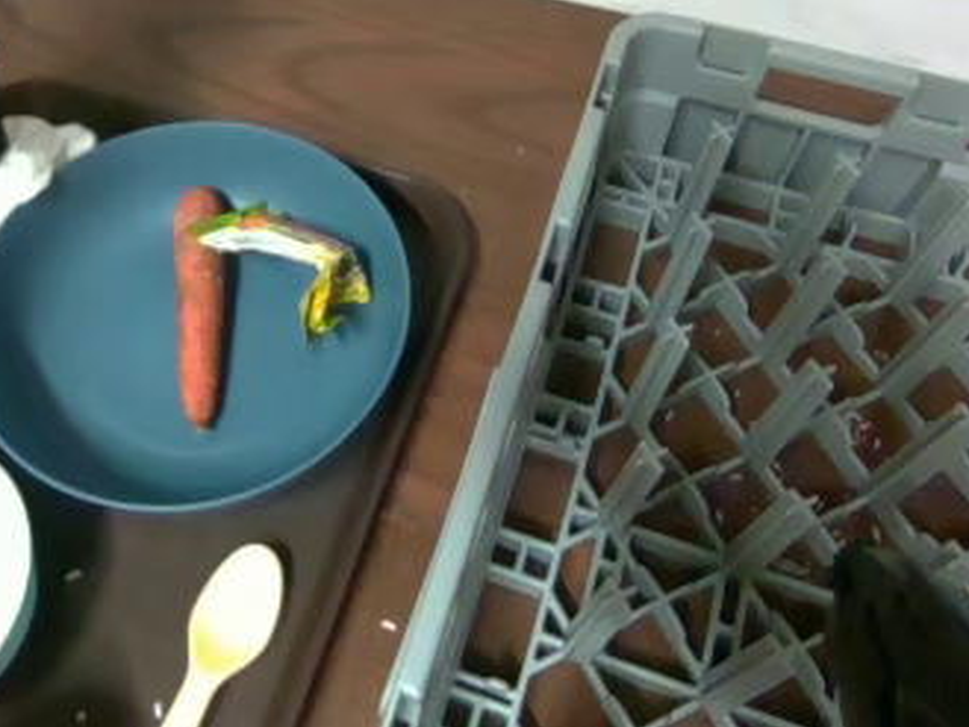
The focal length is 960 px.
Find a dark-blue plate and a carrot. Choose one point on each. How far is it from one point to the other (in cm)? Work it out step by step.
Dark-blue plate: pixel (72, 310), depth ≈ 47.1 cm
Carrot: pixel (195, 260), depth ≈ 46.0 cm
Gap across the image ≈ 6.7 cm
Depth gap = 47.1 - 46.0 = 1.1 cm
Total distance = √(gap across the image² + depth gap²) = √(6.7² + 1.1²) = 6.8 cm
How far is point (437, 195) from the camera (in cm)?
51.5
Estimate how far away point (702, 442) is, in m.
0.429
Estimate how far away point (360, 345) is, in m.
0.451
